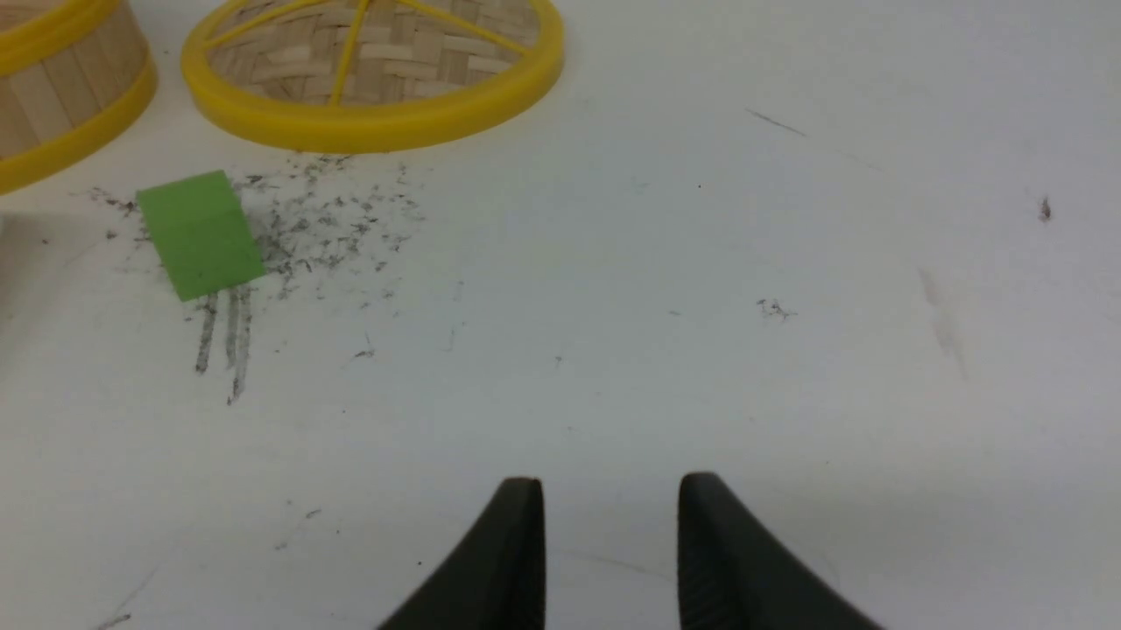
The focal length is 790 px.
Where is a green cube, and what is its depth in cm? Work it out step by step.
Pixel: (207, 250)
Edges: (181, 180), (221, 288)
Apparent size = sqrt((221 - 181)**2 + (288 - 180)**2) = 115 px
Real size ~ 4.6 cm
Distance from the camera = focal length * real size / apparent size = 790 * 4.6 / 115 = 31.6 cm
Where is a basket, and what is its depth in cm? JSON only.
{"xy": [75, 59], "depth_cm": 39.7}
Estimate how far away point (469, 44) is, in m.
0.46
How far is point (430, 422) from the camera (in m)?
0.28
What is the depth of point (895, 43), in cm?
52.4
